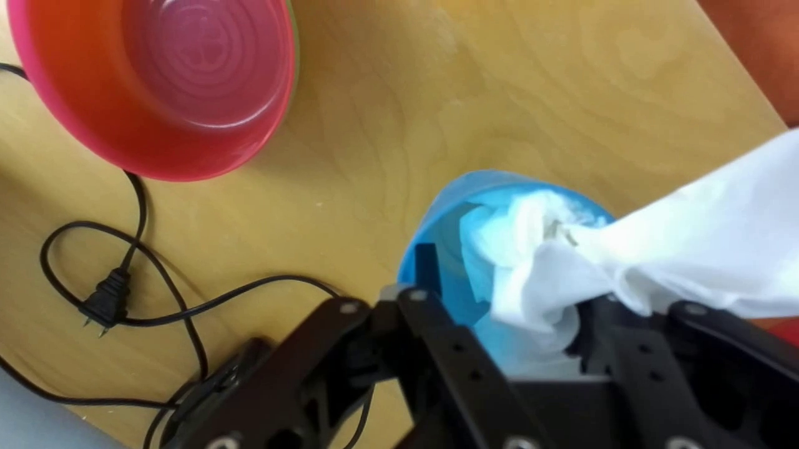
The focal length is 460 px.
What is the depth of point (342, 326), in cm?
11.1
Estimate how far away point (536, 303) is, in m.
0.134
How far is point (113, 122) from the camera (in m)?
0.222
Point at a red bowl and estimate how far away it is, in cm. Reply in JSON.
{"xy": [162, 75], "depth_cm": 23.8}
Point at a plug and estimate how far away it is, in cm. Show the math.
Position in the image: (103, 309)
Edges: (96, 289), (124, 317)
Span in pixels = √((124 − 96)² + (317 − 289)²) = 40 px
Real span ≈ 2.5 cm
Depth = focal length × real span / span in pixels = 460 × 2.5 / 40 = 28.8 cm
